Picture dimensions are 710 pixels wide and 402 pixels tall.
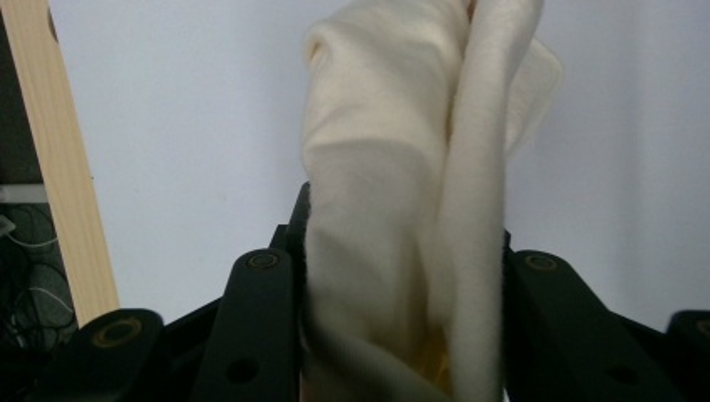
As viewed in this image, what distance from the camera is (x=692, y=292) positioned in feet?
0.715

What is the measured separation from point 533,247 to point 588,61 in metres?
0.117

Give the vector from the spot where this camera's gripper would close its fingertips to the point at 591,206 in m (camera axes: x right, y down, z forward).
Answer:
(0.138, -0.004, 0.111)

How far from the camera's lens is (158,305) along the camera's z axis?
0.345 meters

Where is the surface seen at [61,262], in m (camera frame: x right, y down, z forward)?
(-1.088, 0.226, 1.333)

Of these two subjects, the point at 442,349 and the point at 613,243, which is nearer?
the point at 442,349

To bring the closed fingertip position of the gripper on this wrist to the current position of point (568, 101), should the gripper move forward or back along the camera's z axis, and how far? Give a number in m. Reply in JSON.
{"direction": "forward", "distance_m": 0.104}

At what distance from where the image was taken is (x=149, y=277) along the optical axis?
341 mm

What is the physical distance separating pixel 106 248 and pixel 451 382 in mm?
383

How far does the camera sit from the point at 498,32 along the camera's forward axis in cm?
8.3

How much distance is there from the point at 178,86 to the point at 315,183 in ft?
0.852

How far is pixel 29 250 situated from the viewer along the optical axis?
4.486 ft

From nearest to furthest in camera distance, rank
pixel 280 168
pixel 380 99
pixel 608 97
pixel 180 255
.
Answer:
1. pixel 380 99
2. pixel 608 97
3. pixel 280 168
4. pixel 180 255

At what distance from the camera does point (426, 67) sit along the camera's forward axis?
94 millimetres

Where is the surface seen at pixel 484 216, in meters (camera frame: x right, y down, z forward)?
(0.026, 0.003, 0.073)

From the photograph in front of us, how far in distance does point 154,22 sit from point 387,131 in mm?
289

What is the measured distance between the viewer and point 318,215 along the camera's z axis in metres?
0.082

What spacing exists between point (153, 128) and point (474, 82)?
30.2 cm

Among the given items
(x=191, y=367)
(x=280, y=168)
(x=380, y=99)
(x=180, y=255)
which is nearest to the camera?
(x=191, y=367)

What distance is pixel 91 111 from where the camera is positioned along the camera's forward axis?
322mm

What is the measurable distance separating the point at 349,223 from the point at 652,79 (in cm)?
22.3

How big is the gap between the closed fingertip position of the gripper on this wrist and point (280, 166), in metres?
0.183

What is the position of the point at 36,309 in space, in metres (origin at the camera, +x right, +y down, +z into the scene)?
(-1.261, 0.426, 1.424)

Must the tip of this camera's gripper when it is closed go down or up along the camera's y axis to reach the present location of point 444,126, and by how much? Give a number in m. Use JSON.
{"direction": "up", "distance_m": 0.026}

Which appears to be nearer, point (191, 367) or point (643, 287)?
point (191, 367)

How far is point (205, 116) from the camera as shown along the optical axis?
11.45 inches

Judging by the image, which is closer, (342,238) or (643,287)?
(342,238)
